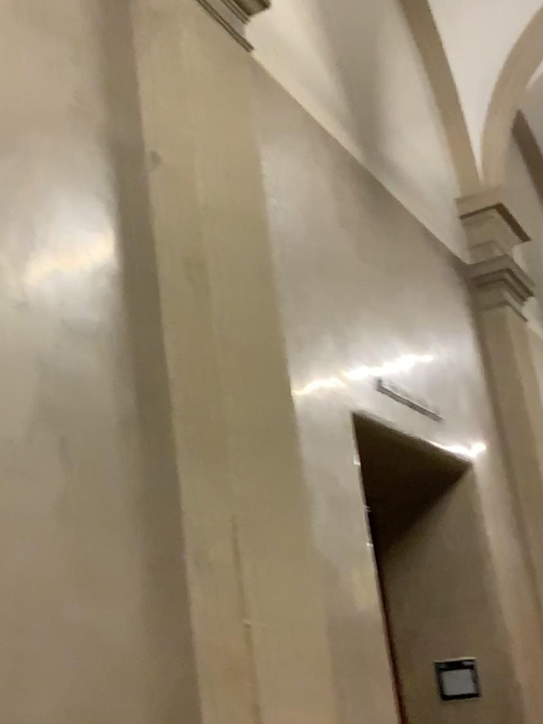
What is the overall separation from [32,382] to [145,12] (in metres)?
1.62

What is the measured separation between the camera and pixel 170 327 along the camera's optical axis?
315 centimetres

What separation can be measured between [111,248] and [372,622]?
182cm

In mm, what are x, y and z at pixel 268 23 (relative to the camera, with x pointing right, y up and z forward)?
(-13, 1544, 4737)

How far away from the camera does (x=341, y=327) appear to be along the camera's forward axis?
4.83 meters

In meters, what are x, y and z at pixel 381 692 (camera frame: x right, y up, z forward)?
(0.40, -1.21, 3.90)

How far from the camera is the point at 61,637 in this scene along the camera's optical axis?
8.17 ft

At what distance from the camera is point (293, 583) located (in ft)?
9.98

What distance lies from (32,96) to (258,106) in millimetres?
1771

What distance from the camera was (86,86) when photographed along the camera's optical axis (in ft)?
10.5

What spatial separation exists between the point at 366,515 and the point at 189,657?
65.4 inches

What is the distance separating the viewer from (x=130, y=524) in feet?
9.44

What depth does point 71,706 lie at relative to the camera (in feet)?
8.05

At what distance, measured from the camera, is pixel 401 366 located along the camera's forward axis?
4777mm

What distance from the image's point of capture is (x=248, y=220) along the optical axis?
353 centimetres

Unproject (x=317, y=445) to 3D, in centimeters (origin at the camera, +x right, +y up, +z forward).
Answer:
(19, -34, 431)
